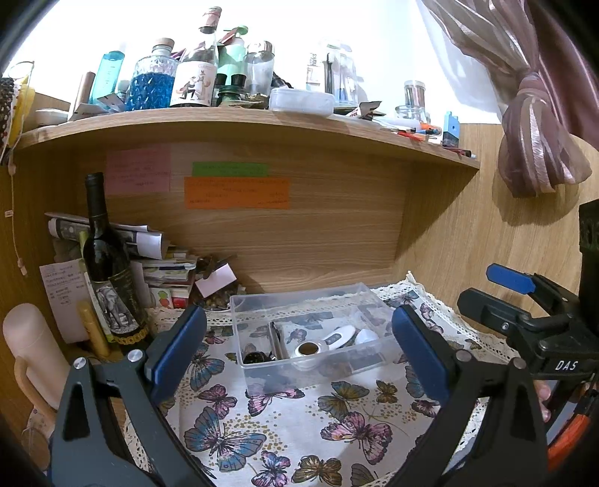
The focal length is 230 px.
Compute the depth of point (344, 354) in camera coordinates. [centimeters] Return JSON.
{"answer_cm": 27.3}
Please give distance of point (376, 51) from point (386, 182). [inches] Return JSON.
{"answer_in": 14.2}
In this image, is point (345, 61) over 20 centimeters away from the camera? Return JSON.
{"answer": true}
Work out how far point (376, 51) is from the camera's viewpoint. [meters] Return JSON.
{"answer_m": 0.417}
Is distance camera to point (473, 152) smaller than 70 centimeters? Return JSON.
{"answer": true}
